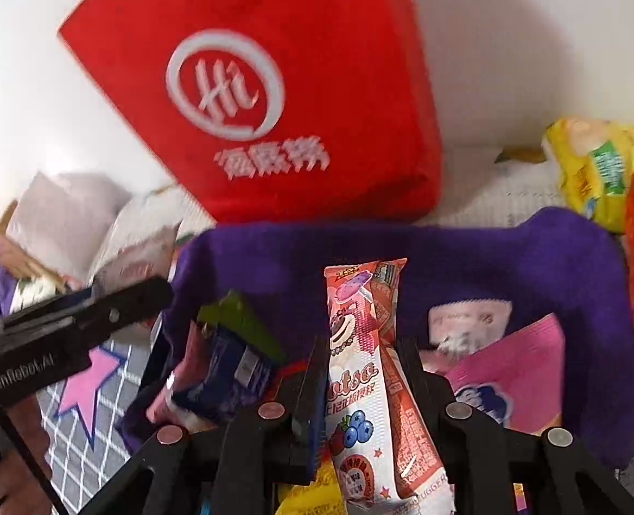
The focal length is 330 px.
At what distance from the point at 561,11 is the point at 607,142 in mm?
120

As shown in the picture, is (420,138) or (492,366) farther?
(420,138)

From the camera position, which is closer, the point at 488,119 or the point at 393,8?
the point at 393,8

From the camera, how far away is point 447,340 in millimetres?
182

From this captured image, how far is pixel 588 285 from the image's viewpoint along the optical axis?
0.493 ft

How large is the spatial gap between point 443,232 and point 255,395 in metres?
0.162

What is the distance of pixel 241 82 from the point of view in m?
0.179

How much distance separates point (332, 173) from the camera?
0.231m

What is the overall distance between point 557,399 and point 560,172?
0.630ft

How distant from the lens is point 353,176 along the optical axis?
0.748ft

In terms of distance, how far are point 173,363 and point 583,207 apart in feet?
1.113

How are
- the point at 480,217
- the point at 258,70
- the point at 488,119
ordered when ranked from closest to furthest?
the point at 258,70 → the point at 480,217 → the point at 488,119

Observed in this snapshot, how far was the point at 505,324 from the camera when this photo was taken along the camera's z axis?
177 mm

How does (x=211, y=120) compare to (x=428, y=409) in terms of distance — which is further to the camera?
(x=211, y=120)

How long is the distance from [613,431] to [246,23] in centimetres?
28.7

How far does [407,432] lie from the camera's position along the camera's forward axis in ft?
0.238

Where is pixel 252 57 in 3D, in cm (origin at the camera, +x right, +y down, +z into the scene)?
(-4.0, -11.2, 16.2)

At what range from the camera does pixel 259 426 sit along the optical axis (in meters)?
0.074

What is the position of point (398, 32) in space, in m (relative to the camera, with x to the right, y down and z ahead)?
(0.036, -0.113, 0.136)

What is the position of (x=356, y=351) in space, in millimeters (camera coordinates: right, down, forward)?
(12, 29, 99)

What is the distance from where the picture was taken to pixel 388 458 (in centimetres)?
7.1

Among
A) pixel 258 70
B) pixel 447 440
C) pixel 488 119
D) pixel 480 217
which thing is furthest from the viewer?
pixel 488 119

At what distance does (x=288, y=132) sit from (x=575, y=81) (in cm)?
26.2
